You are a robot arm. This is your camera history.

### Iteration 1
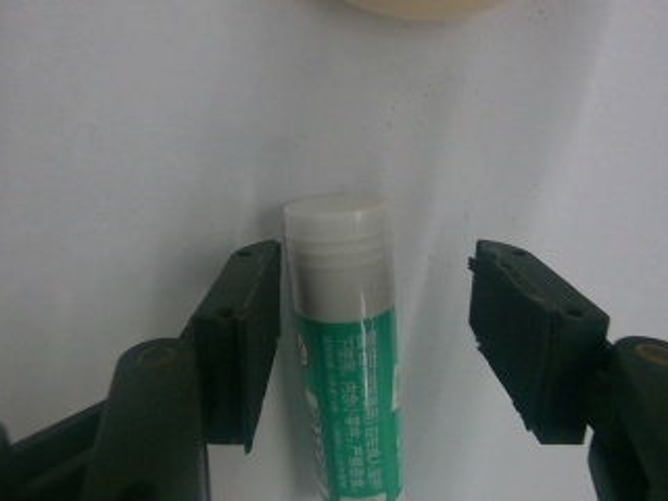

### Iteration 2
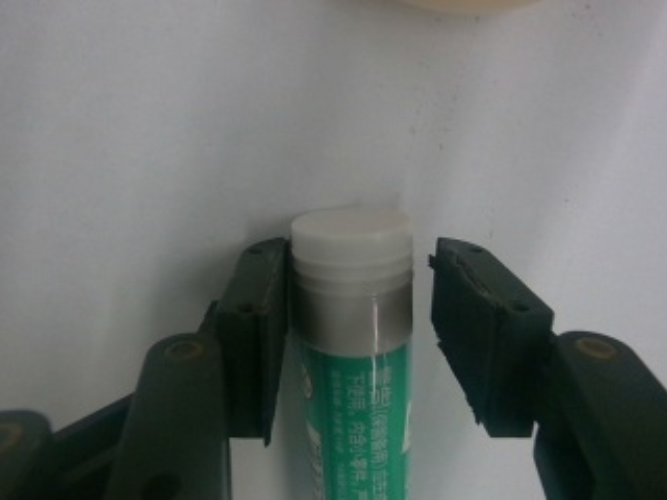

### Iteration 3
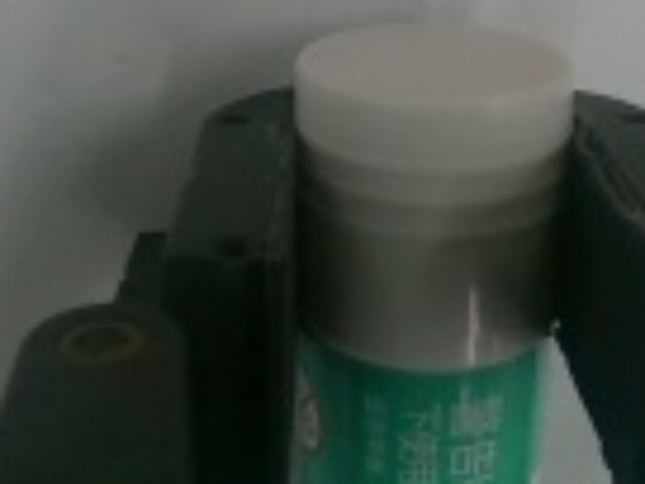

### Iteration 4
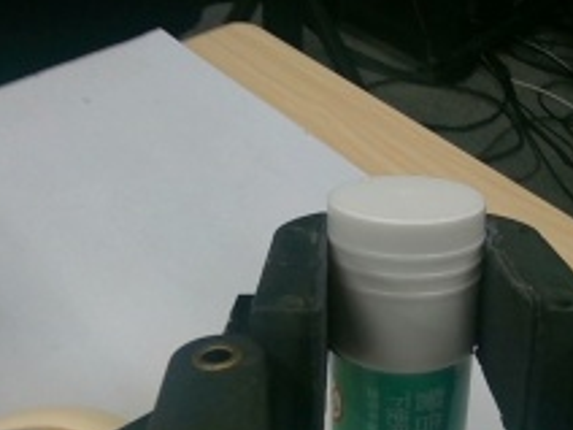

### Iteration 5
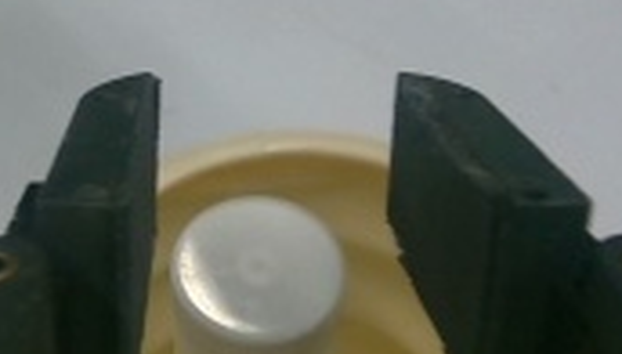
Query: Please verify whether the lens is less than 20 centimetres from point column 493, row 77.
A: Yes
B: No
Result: B
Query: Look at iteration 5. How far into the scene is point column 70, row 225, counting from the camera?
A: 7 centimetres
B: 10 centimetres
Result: A
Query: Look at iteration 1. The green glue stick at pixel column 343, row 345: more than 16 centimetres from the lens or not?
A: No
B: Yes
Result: A
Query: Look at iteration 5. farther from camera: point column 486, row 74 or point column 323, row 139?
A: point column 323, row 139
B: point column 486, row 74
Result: B
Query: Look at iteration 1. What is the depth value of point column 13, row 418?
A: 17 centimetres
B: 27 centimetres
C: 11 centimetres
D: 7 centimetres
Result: C
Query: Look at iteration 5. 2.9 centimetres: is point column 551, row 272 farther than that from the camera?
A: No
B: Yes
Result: B
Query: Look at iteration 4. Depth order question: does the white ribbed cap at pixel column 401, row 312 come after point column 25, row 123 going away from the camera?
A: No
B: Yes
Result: A
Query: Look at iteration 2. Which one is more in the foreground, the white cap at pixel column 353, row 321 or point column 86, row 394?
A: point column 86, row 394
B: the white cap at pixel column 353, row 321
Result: B
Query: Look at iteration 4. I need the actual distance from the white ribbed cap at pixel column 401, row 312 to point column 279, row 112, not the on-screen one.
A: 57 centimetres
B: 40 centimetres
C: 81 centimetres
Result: B
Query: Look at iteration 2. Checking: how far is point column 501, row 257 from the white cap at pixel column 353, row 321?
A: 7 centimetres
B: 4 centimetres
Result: A
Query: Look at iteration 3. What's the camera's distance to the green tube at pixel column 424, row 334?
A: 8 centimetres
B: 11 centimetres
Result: A
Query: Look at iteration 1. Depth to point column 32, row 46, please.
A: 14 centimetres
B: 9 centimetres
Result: B
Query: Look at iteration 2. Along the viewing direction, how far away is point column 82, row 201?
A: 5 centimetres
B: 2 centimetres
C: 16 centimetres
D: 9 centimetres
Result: D
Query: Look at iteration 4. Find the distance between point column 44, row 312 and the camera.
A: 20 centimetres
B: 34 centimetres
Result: B
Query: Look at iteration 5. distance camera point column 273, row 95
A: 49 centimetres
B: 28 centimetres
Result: B
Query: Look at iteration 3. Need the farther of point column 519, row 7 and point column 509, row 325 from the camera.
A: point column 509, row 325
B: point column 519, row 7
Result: B
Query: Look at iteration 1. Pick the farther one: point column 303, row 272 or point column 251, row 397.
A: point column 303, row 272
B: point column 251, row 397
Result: A
